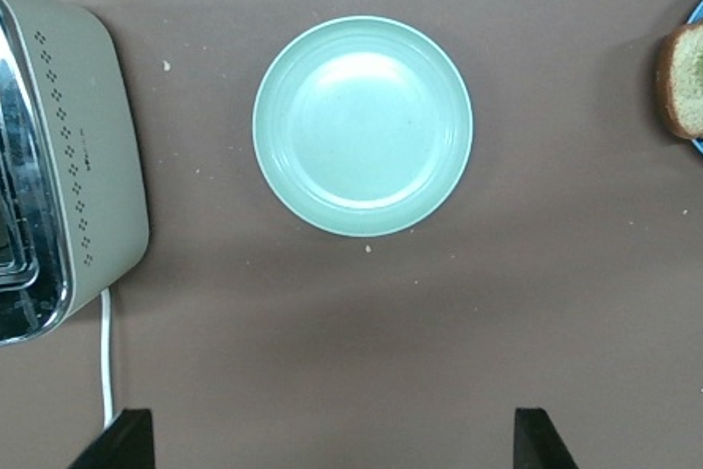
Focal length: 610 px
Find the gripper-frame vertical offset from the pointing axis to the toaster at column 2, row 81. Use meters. 0.111 meters up
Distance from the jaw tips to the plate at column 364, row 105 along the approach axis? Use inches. About 16.3 inches
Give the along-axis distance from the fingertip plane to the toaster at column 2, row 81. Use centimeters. About 23.0 centimeters
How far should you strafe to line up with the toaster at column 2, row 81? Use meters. 0.226 meters to the left
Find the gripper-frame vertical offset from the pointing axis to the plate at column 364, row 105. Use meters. 0.105 meters up
